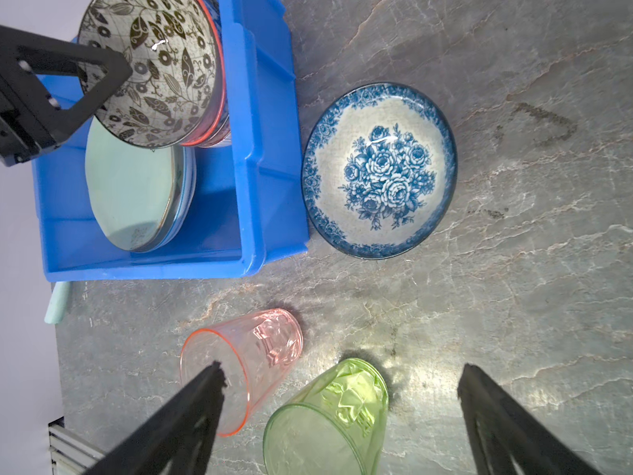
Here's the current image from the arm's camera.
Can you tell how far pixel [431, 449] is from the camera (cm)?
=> Pixel [431, 449] sits 23.3 cm from the camera.
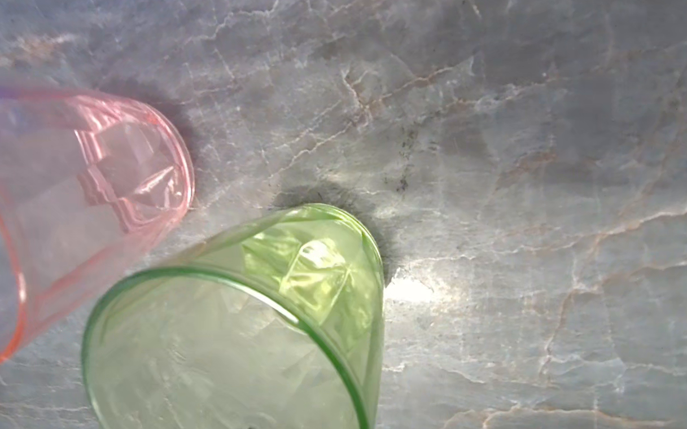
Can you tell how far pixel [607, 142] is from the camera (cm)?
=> Pixel [607, 142] sits 13.8 cm from the camera.
